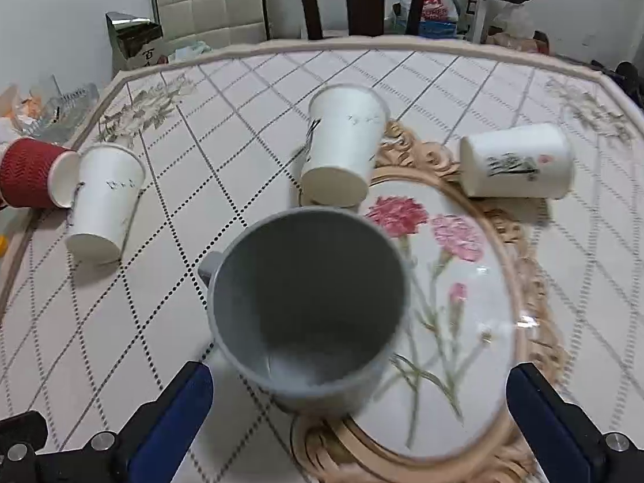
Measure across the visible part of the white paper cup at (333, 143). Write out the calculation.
Actual span: about 5.2 cm
Opposite edges: (308, 141), (376, 149)
Span in the image = sqrt((376 - 308)^2 + (149 - 141)^2) = 68 px
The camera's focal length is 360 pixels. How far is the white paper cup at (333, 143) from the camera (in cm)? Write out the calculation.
Distance from the camera = focal length * actual span / span in the image = 360 * 5.2 / 68 = 27.5 cm
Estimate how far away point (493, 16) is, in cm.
159.1
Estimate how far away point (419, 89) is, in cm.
39.0
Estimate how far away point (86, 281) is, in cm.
24.4
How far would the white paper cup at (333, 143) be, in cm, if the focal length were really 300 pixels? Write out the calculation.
Distance from the camera = focal length * actual span / span in the image = 300 * 5.2 / 68 = 22.9 cm
